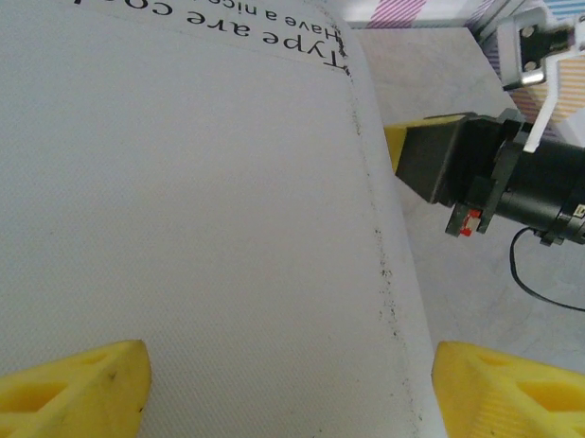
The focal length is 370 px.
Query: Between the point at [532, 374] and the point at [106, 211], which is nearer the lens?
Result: point at [532, 374]
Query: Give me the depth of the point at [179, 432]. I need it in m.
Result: 0.089
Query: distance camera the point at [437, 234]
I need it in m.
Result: 0.424
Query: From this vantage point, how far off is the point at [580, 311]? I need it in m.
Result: 0.449
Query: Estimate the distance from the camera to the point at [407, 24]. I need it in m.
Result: 0.571
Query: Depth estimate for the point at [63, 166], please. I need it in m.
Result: 0.104
